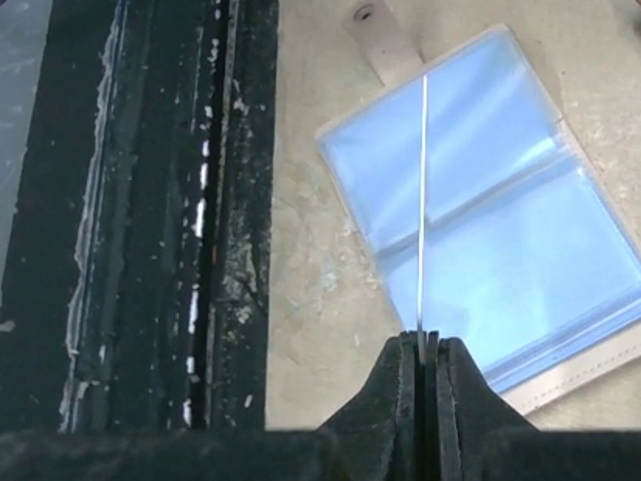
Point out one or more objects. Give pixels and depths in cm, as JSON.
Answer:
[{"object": "card holder", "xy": [497, 219], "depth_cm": 27.3}]

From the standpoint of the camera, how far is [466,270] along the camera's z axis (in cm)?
27.3

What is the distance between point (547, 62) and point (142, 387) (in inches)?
9.27

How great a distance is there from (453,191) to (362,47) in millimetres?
96

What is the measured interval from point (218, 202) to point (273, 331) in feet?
0.241

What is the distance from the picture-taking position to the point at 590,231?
0.839ft

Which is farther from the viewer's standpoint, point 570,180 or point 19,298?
point 19,298

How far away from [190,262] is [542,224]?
6.56 inches

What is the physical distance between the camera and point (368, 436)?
0.086 m

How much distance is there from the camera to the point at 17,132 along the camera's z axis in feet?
1.309

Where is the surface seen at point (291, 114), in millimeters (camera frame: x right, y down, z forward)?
(-13, -63, 339)

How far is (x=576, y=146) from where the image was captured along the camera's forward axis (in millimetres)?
270

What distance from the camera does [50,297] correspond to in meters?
0.359

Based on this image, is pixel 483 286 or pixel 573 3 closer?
pixel 483 286

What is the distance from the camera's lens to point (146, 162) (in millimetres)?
361

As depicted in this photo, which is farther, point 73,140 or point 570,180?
point 73,140

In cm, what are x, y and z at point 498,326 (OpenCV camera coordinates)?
(7.1, 3.4, 26.3)

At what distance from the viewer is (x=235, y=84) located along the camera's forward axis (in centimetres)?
35.9
